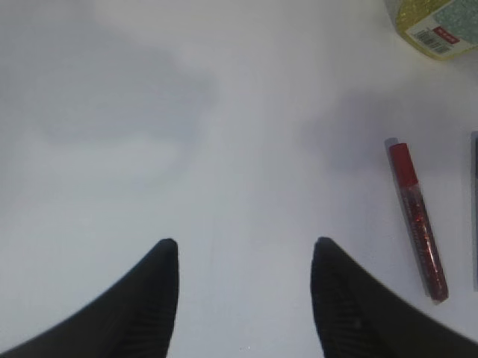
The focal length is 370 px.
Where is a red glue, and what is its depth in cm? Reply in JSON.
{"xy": [417, 219], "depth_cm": 28.2}
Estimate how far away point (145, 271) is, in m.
0.094
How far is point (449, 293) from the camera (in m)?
0.299
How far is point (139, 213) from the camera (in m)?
0.273
